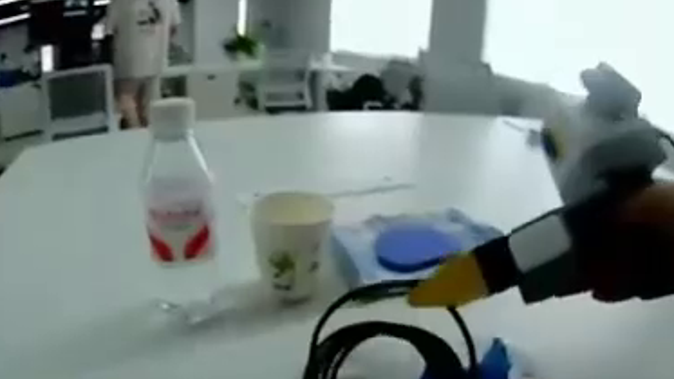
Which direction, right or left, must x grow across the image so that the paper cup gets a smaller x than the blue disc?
Right.
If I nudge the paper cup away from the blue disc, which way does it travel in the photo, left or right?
Left.
